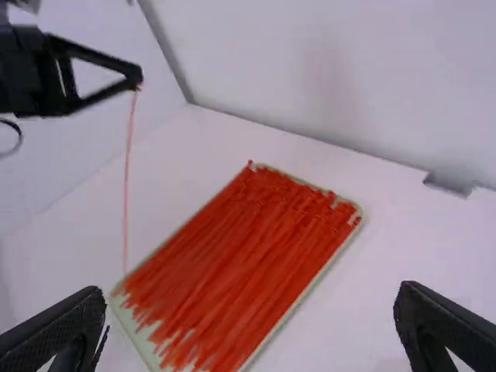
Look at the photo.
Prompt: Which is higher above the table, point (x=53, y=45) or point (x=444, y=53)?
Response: point (x=53, y=45)

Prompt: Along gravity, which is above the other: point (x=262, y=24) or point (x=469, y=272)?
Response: point (x=262, y=24)

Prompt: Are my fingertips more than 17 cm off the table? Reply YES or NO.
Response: YES

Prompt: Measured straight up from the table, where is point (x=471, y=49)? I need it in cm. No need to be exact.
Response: 19

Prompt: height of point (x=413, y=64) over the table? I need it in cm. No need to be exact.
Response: 17

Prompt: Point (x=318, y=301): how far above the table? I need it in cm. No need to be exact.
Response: 0

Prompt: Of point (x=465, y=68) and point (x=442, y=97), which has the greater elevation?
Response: point (x=465, y=68)

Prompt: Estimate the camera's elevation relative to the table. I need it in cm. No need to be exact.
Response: 39

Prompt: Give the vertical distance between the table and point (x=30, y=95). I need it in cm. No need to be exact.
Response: 34

